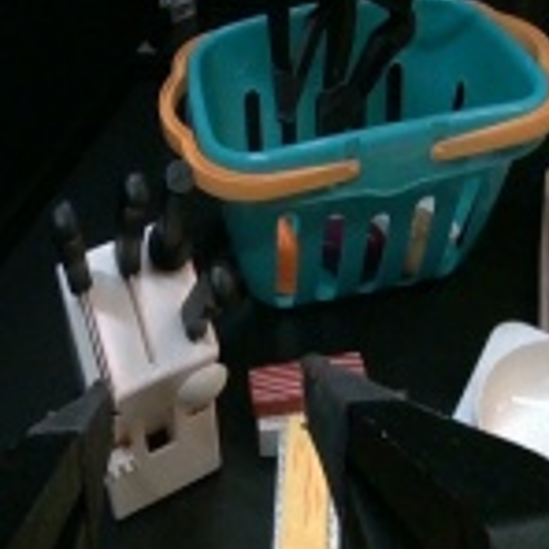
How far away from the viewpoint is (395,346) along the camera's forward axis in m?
0.494

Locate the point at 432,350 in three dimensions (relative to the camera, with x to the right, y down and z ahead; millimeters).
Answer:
(127, 47, 491)

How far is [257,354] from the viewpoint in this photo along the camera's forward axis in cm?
49.2

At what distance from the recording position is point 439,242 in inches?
20.10

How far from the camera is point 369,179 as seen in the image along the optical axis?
0.446m

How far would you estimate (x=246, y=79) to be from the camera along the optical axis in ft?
1.958

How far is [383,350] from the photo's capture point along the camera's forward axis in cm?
49.2

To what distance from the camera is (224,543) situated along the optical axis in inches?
15.03

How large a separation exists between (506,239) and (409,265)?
11.4 centimetres

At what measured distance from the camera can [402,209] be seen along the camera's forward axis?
0.482 meters

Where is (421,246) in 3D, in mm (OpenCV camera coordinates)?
(122, -17, 512)

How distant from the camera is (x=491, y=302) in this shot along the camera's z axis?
523 millimetres

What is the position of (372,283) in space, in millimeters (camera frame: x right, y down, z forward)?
(84, 6, 520)
